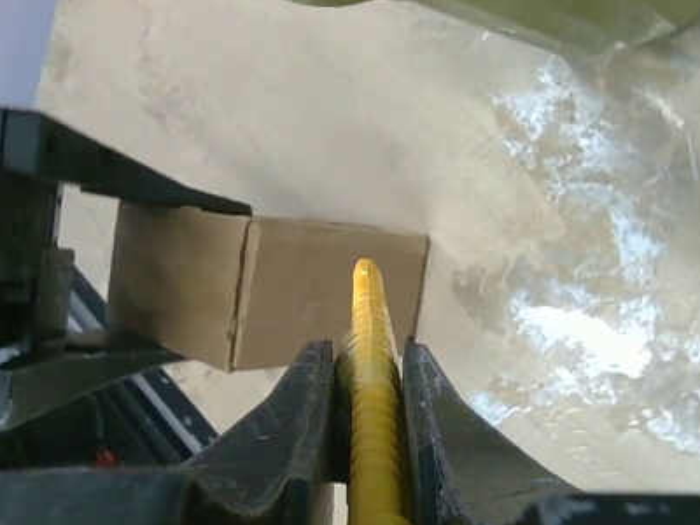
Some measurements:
Of the two, the spot at pixel (193,160) and the spot at pixel (496,252), which one is farther back?

The spot at pixel (193,160)

Say the depth of the spot at pixel (440,16).

340 mm

Estimate the true distance between the spot at pixel (193,160) and the spot at pixel (496,252).

252 mm

I need to know which is nearer the camera, the spot at pixel (559,223) or the spot at pixel (270,62).

The spot at pixel (559,223)

Based on this photo, what's the distance between the spot at pixel (550,296) and the spot at pixel (270,62)?

234 mm

